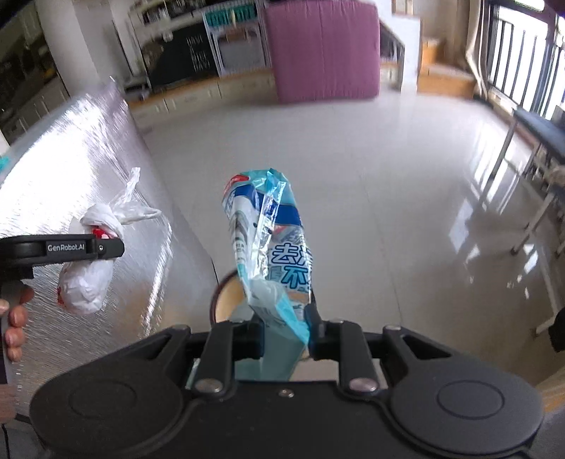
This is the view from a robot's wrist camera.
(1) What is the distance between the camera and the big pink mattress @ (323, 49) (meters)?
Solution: 1.345
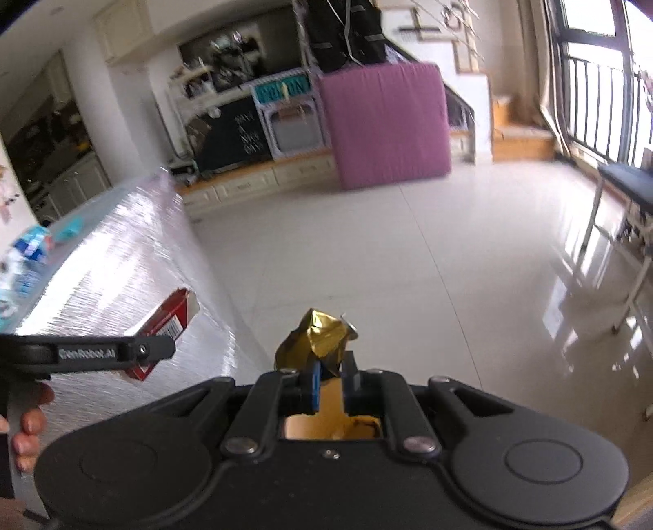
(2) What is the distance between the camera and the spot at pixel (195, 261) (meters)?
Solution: 0.602
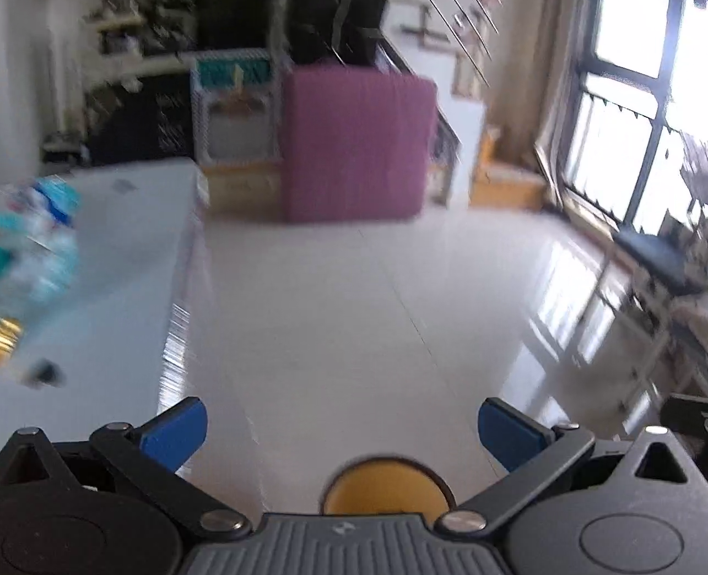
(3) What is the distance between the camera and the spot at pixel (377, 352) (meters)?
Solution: 1.342
